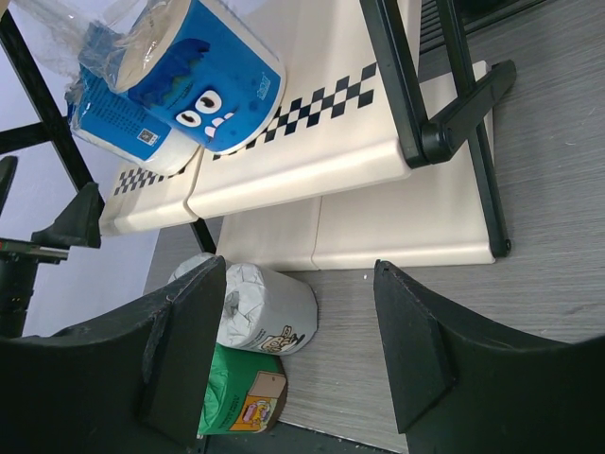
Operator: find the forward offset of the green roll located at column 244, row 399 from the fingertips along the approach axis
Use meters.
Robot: 0.04 m
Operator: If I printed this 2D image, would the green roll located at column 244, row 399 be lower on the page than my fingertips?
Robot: yes
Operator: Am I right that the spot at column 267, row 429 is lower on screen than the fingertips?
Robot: yes
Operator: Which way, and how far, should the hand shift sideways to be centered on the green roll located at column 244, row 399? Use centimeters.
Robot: left 7 cm
